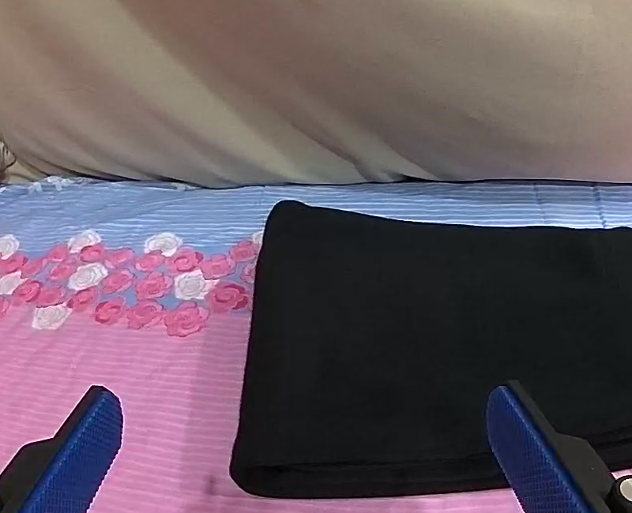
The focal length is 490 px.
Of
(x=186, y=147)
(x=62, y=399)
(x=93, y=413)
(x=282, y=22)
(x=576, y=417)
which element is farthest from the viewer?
(x=186, y=147)

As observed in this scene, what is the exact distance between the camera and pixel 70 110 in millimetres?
445

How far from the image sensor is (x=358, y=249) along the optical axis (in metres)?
0.358

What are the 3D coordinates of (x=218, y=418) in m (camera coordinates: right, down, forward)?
(-0.061, 0.102, 0.292)

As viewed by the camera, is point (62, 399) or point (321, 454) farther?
point (62, 399)

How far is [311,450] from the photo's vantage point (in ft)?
0.819

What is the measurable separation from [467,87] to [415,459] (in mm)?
272

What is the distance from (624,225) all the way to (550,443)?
0.436 meters

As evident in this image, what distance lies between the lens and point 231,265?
0.416 m

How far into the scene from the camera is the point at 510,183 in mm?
475

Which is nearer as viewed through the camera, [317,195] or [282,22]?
[282,22]

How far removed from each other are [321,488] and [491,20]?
0.318m

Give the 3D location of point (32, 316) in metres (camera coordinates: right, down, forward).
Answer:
(-0.242, 0.052, 0.369)

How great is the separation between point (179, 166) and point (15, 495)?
451mm

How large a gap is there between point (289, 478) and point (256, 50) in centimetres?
31.2

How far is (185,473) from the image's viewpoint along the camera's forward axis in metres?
0.260

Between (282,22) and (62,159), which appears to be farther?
(62,159)

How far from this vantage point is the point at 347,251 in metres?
0.357

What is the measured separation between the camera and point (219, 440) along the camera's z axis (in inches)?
10.97

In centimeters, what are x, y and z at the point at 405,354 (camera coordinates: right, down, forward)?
(5.4, 5.9, 28.7)

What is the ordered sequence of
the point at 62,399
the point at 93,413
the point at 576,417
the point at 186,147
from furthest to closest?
the point at 186,147
the point at 62,399
the point at 576,417
the point at 93,413

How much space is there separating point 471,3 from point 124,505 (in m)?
0.387

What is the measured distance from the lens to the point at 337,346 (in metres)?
0.294
